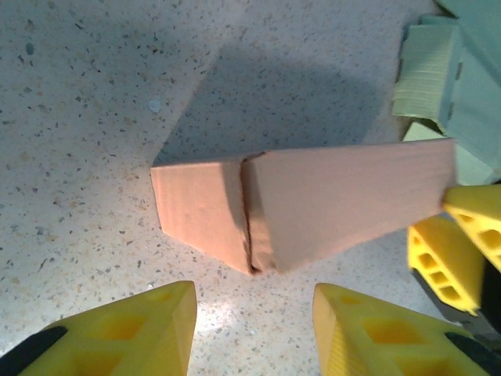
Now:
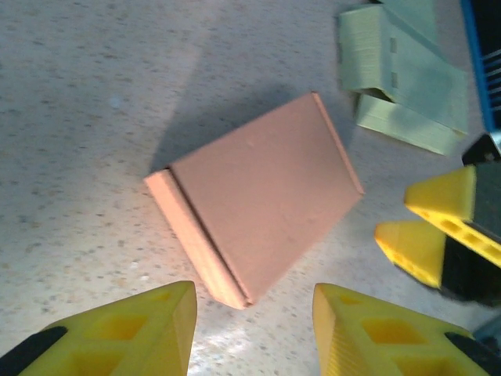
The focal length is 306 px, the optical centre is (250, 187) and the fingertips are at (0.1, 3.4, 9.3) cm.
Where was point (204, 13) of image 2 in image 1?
[269, 8]
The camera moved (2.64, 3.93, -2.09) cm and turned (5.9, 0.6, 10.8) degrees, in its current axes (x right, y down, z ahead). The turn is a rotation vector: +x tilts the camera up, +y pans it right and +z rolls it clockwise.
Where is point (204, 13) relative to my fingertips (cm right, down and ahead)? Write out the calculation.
In image 1: (269, 8)
Lens distortion: small
With the camera's turn undone = (269, 8) rotated by (-5.9, -0.6, -10.8) degrees = (236, 48)
Parallax in y = 48 - 13 = 35 px
Pixels from centre = 48 - 187 = -139 px
Depth = (focal length * move down - pixels from centre * move ahead) / parallax = (306 * 3.93 - (-139) * (-2.09)) / 35 = (1202.58 - 290.51) / 35 = 912.07 / 35 = 26.1 cm
Right of the camera = (x - centre x) * depth / focal length = (204 - 250) * 26.1 / 306 = -3.9 cm
Down from the camera = (y - centre y) * depth / focal length = (13 - 187) * 26.1 / 306 = -14.8 cm
Offset = (right, down, depth) - fingertips = (-3.9, -14.8, 26.1) - (0.1, 3.4, 9.3) = (-4.0, -18.2, 16.8) cm
Between the fingers? no
